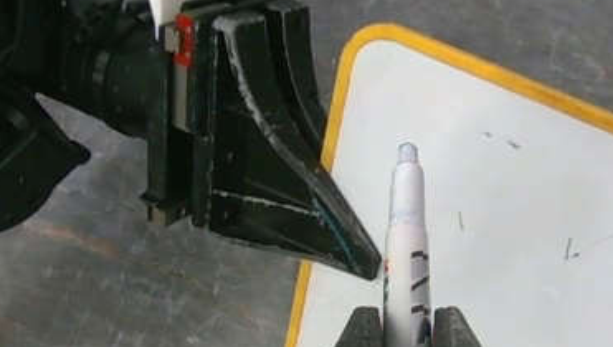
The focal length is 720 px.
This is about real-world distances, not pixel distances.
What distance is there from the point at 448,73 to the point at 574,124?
0.050 meters

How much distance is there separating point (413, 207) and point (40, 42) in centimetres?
22.3

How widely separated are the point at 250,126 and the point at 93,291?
206 mm

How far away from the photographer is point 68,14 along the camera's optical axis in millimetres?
330

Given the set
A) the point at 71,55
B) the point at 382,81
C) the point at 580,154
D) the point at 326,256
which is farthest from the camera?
the point at 71,55

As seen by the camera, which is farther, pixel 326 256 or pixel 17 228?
pixel 17 228

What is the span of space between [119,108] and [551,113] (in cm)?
18.6

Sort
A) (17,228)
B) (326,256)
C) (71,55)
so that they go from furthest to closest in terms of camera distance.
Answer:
(17,228)
(71,55)
(326,256)

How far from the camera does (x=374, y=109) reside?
0.944ft

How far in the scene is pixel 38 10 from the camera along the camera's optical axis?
31.9 cm

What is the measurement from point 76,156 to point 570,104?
0.236 m

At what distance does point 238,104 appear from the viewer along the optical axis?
1.004ft

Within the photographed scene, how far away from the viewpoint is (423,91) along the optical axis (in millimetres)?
273

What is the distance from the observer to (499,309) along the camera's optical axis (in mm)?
285

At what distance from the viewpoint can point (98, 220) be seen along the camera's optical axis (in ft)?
1.572

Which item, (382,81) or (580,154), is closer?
(580,154)

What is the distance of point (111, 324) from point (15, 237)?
0.309 feet

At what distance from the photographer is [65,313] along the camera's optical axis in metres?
0.457

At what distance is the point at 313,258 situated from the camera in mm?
318

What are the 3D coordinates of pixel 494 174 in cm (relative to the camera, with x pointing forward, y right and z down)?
(26.7, 7.2, 0.0)

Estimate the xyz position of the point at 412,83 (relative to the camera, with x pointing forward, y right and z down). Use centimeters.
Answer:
(27.4, 4.1, -3.4)

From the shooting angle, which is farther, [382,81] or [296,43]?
[296,43]

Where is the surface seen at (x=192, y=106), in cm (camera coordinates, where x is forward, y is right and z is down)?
(29.8, -4.3, -2.6)
